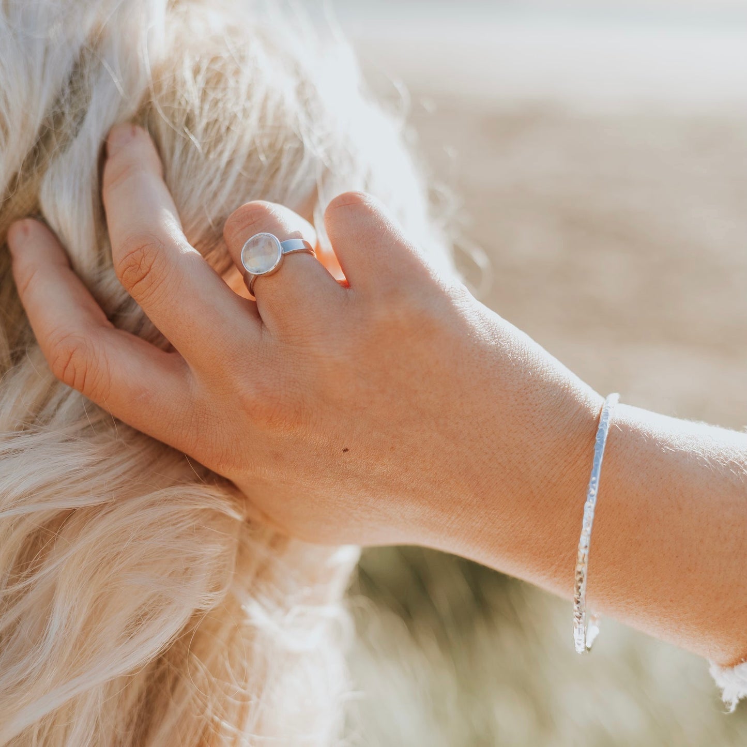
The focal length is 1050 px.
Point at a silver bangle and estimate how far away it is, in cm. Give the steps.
Pixel: (587, 537)
Edges: (577, 651), (609, 396)
Span in pixels = sqrt((609 - 577)**2 + (651 - 396)**2) = 257 px
Physical span ~ 6.6 cm
Depth = focal length * physical span / span in pixels = 1050 * 6.6 / 257 = 27.0 cm
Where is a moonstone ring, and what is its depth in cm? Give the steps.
Pixel: (268, 255)
Edges: (243, 267), (303, 239)
Span in pixels = sqrt((303 - 243)**2 + (267 - 239)**2) = 66 px
Physical span ~ 1.7 cm
Depth = focal length * physical span / span in pixels = 1050 * 1.7 / 66 = 27.0 cm
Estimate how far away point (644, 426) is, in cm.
27.3
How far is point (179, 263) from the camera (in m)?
0.269
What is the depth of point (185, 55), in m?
0.307
